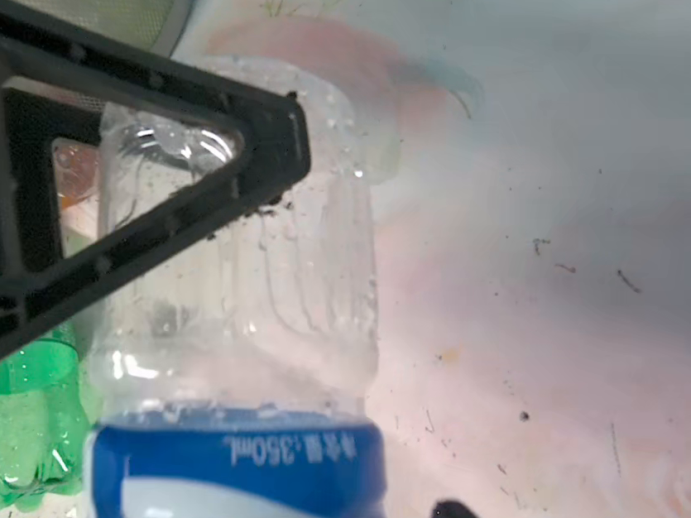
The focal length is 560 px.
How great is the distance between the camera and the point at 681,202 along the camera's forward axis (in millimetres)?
247

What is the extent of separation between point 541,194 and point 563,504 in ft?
0.363

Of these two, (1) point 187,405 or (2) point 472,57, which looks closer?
(1) point 187,405

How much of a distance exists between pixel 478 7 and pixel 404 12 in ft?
0.122

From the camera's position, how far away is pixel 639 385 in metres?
0.235

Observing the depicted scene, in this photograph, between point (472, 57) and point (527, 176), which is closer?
point (527, 176)

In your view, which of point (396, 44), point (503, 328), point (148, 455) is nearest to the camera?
point (148, 455)

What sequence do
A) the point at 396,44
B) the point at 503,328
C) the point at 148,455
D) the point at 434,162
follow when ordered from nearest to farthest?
the point at 148,455 → the point at 503,328 → the point at 434,162 → the point at 396,44

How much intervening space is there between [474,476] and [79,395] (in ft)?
0.670

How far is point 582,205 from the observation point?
0.845 ft

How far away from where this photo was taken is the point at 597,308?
0.245m

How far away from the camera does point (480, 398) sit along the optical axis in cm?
24.9

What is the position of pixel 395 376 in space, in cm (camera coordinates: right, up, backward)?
(1.7, -4.7, -26.1)

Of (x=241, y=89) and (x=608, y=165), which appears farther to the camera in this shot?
(x=608, y=165)

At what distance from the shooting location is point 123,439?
10.0 centimetres

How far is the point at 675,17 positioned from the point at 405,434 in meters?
0.194

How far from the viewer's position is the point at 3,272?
82mm

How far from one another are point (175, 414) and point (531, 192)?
0.655ft

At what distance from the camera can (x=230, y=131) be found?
108mm

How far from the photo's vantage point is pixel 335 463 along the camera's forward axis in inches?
4.22

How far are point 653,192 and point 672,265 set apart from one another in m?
0.027

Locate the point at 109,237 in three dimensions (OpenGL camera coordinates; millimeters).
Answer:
(-41, 3, -91)

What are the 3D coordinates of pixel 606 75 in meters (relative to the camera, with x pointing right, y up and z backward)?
(0.103, 0.074, -0.269)
